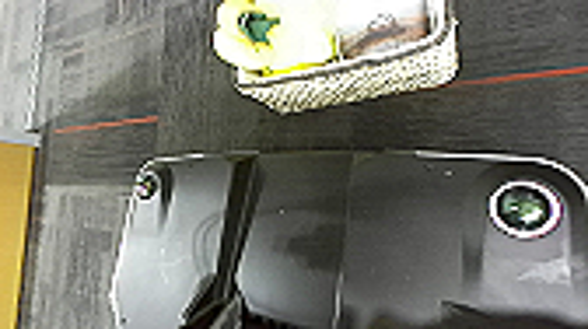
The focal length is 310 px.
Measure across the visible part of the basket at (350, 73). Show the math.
Real size ≈ 36.2 cm
Endpoints: (269, 104), (453, 36)
Size in pixels = √((453 - 269)² + (104 - 36)²) = 196 px
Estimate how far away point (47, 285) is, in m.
1.194
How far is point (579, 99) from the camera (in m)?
0.489
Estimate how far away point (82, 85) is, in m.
1.199
